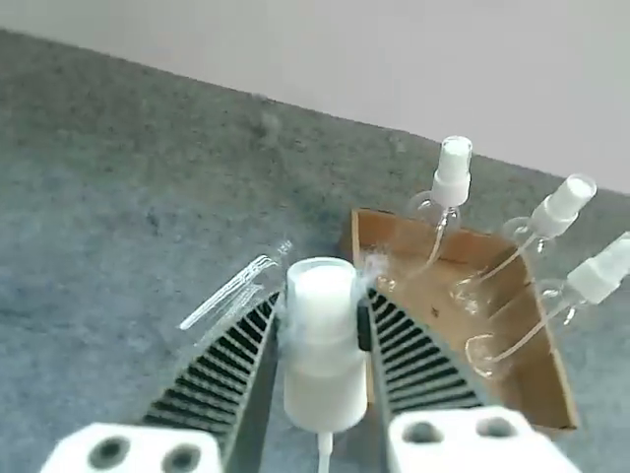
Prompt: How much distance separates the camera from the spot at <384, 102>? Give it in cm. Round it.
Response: 48 centimeters.

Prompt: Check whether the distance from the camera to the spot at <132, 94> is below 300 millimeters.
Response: No.

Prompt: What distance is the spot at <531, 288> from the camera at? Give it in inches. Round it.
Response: 14 inches.

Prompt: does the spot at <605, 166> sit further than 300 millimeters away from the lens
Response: Yes.

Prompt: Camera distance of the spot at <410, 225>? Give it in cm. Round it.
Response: 36 centimeters.

